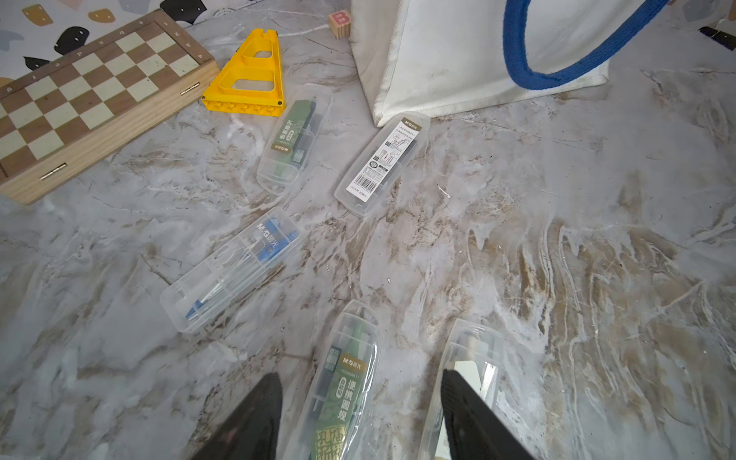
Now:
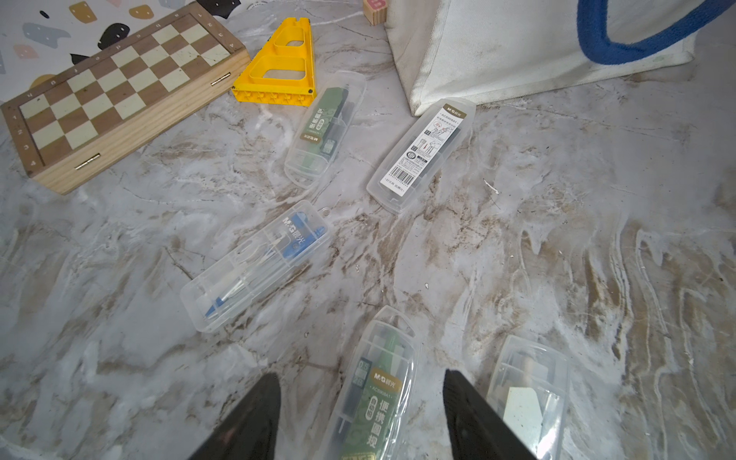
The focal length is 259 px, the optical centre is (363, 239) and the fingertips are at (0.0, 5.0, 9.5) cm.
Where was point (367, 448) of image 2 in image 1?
[338, 421]
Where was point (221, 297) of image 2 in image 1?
[200, 299]
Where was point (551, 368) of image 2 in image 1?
[491, 344]
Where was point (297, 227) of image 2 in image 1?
[271, 232]
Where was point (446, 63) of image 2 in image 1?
[403, 82]
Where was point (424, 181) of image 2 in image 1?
[385, 187]
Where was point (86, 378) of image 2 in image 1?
[67, 384]
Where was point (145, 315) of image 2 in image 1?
[124, 320]
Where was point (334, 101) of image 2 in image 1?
[302, 113]
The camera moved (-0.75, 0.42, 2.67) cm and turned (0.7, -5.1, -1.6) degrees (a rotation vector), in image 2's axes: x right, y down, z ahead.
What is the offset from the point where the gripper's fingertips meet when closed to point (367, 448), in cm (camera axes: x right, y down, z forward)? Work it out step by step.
Match in image 1: (338, 421)
Lens distortion: small
Without the rotation = (338, 421) rotated by (-0.7, 5.1, 1.6) degrees = (356, 424)
Disparity in y = 424 − 448 = -24 px
Pixels from centre = 424 − 239 = 185 px
Depth = (focal length × move down − pixels from centre × move ahead) / disparity = (259 × 0.42 − 185 × 2.67) / (-24) = (108.78 − 493.95) / (-24) = -385.17 / (-24) = 16.0 cm
Right of the camera ≈ 0.3 cm
Down from the camera ≈ 12.1 cm
Offset = (right, down, depth) − fingertips = (0.3, 12.1, 16.0) − (0.0, 5.0, 9.5) = (0.3, 7.1, 6.5) cm
Between the fingers? no
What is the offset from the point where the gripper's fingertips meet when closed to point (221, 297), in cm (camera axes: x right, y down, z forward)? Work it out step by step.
Match in image 1: (200, 299)
Lens distortion: small
Without the rotation = (200, 299) rotated by (-0.7, 5.1, 1.6) degrees = (229, 295)
Disparity in x = 229 − 221 = 8 px, too small to triangulate
Depth by eye ≈ 20.4 cm
Right of the camera ≈ -11.2 cm
Down from the camera ≈ 4.3 cm
Offset = (right, down, depth) − fingertips = (-11.2, 4.3, 20.4) − (0.0, 5.0, 9.5) = (-11.2, -0.7, 10.9) cm
Between the fingers? no
